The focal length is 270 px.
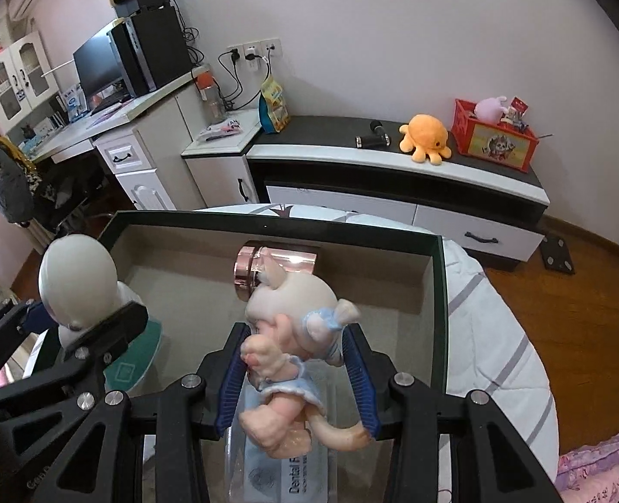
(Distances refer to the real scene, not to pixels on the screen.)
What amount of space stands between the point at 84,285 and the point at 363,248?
0.525ft

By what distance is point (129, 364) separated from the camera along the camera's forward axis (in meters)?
0.142

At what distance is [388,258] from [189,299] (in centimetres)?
15.9

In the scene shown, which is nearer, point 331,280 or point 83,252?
point 83,252

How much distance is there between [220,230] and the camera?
0.644 feet

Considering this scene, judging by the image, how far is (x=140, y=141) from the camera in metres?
0.753

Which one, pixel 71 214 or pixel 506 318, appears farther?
pixel 71 214

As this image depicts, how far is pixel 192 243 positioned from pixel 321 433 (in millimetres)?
187

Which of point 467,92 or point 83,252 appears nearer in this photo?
point 83,252

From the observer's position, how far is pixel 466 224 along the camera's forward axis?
86.7 centimetres

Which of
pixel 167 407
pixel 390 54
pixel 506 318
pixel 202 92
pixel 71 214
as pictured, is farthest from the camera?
pixel 71 214

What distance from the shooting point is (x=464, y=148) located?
0.815 metres

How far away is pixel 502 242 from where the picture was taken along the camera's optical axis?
2.847 feet

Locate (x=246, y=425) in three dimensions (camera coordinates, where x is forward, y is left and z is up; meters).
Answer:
(0.075, 0.021, -0.059)

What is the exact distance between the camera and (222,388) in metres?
0.071

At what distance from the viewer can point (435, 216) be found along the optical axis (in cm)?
88.8

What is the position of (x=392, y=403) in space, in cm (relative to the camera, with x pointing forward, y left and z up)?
(6.9, -2.6, -4.6)

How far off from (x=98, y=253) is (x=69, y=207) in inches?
67.17

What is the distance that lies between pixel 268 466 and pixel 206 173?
110.2cm

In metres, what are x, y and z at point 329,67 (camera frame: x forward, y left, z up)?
(0.905, -0.094, 0.757)

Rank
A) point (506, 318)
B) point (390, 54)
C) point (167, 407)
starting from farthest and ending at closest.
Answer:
point (390, 54) > point (506, 318) > point (167, 407)

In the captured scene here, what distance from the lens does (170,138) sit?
889 millimetres

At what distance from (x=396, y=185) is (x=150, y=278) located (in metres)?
0.831
